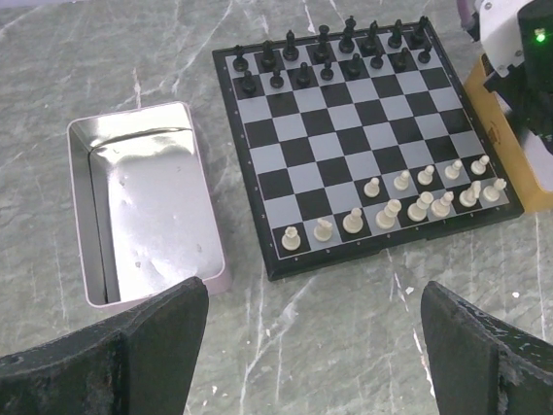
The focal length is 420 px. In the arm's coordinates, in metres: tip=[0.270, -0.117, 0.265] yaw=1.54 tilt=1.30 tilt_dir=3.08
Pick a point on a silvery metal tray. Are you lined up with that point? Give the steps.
Silvery metal tray: at (144, 211)
Spot straight below the gripper: (292, 367)
Offset right in the picture ≈ -0.157 m
Offset up in the picture ≈ 0.147 m
Picture right, in the arm's axes = (cos(yaw), sin(yaw)) = (cos(1.54), sin(1.54)) = (0.031, 1.000)
Picture up, in the arm's axes = (-sin(yaw), cos(yaw)) = (-1.000, 0.031)
Move = offset right × picture right + offset up × picture up = -0.157 × (0.031, 1.000) + 0.147 × (-1.000, 0.031) = (-0.152, -0.152) m
New position = tip + move = (0.270, -0.117) + (-0.152, -0.152) = (0.118, -0.269) m
Distance to move = √((-0.152)² + (-0.152)²) = 0.215 m
Lined up (within 0.02 m)? 0.215 ≥ 0.02, so no
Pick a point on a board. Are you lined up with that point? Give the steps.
Board: at (353, 128)
Spot straight below the gripper: (292, 367)
Offset right in the picture ≈ 0.054 m
Offset up in the picture ≈ 0.254 m
Picture right, in the arm's axes = (cos(yaw), sin(yaw)) = (cos(1.54), sin(1.54)) = (0.031, 1.000)
Picture up, in the arm's axes = (-sin(yaw), cos(yaw)) = (-1.000, 0.031)
Move = offset right × picture right + offset up × picture up = 0.054 × (0.031, 1.000) + 0.254 × (-1.000, 0.031) = (-0.252, 0.062) m
New position = tip + move = (0.270, -0.117) + (-0.252, 0.062) = (0.018, -0.055) m
Distance to move = √((-0.252)² + 0.062²) = 0.260 m
Lined up (within 0.02 m)? 0.260 ≥ 0.02, so no
